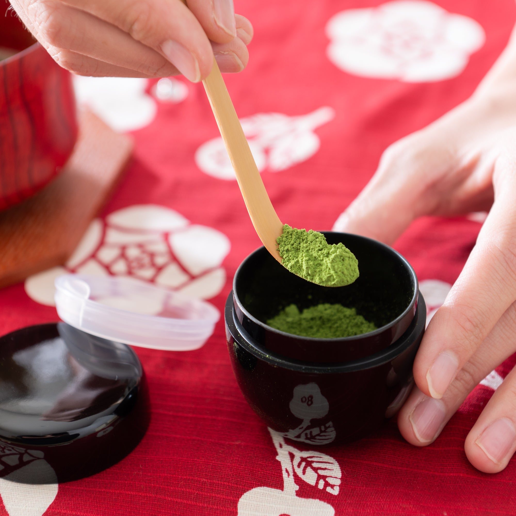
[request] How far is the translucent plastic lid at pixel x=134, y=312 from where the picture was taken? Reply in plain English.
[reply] Seen from the camera, the translucent plastic lid at pixel x=134, y=312 lies at a depth of 28.8 cm.
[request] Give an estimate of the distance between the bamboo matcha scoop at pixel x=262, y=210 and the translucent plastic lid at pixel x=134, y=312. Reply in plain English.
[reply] A string stretched from the bamboo matcha scoop at pixel x=262, y=210 to the translucent plastic lid at pixel x=134, y=312 would measure 5.6 cm.
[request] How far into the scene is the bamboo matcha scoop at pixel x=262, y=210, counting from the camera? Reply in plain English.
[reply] From the viewpoint of this photo, the bamboo matcha scoop at pixel x=262, y=210 is 27.6 cm away.
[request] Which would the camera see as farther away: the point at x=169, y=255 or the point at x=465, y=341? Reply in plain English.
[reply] Of the point at x=169, y=255 and the point at x=465, y=341, the camera is farther from the point at x=169, y=255.
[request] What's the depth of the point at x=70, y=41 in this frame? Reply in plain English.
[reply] Relative to the camera, the point at x=70, y=41 sits at a depth of 25.6 cm.
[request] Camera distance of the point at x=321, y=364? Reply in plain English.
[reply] In this image, the depth of the point at x=321, y=364 is roughly 25.3 cm.
